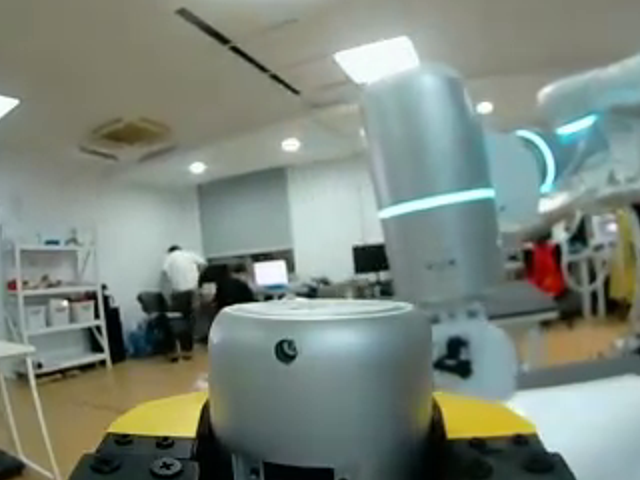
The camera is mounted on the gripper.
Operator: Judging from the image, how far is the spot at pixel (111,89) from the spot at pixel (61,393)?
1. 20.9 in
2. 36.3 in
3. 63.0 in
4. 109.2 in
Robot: 4
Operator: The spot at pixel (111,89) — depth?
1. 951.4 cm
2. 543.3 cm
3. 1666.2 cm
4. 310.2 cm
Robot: 4
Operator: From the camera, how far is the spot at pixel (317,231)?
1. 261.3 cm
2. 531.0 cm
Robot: 2
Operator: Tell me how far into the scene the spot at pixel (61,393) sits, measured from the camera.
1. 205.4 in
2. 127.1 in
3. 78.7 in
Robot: 2
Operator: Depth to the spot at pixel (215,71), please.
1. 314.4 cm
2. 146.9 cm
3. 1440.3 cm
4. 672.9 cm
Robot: 1
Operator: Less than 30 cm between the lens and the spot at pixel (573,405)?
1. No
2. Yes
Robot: 1
